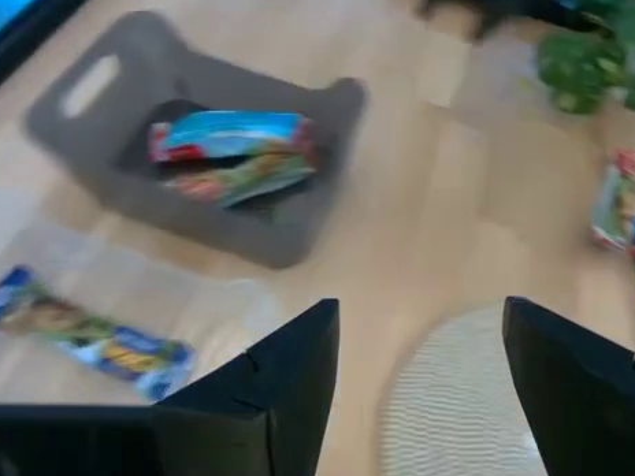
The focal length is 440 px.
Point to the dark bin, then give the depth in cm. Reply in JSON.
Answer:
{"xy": [233, 137], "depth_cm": 35.2}

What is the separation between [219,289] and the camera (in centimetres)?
33.3

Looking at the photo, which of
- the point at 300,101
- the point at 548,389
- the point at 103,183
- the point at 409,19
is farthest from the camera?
the point at 409,19

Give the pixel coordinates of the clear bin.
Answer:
(77, 330)

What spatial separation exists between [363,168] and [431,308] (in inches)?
5.38

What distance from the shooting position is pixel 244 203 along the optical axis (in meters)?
0.366

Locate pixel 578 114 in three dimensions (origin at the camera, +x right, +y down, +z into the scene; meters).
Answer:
(0.270, -0.129, 0.430)

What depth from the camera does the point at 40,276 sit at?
332 mm

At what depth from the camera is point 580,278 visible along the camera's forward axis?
0.343 metres

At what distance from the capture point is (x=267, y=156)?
351 millimetres

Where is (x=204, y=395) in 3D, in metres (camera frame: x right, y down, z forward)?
(-0.016, 0.022, 0.064)

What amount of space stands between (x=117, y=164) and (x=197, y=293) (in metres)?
0.133

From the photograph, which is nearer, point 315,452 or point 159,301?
point 315,452

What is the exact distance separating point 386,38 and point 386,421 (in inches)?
15.05

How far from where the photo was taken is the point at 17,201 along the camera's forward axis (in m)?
0.360

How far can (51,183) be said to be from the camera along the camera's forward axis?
0.368 m

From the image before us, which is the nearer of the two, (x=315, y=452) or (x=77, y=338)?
(x=315, y=452)

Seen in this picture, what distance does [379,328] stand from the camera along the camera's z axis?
1.055ft

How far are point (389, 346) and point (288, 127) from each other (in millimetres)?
183
